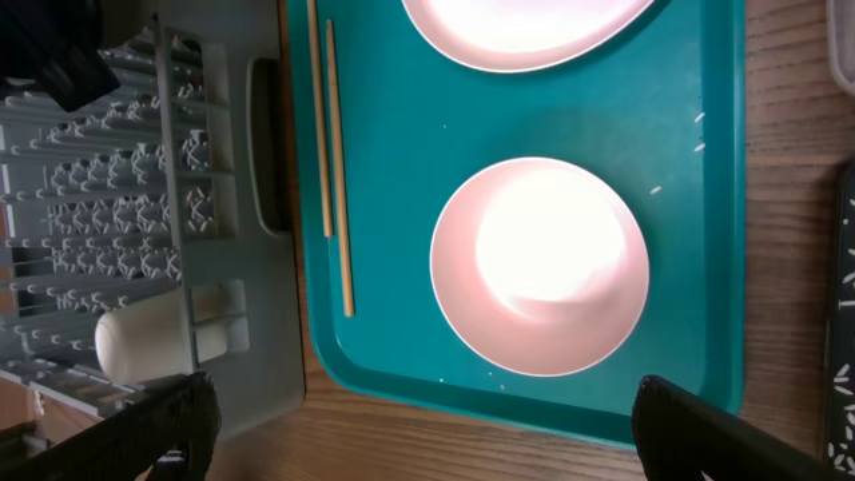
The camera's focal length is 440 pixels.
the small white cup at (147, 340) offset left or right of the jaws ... Left 21.0 cm
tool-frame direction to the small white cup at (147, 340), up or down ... Down
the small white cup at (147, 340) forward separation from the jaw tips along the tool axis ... 19.0 cm
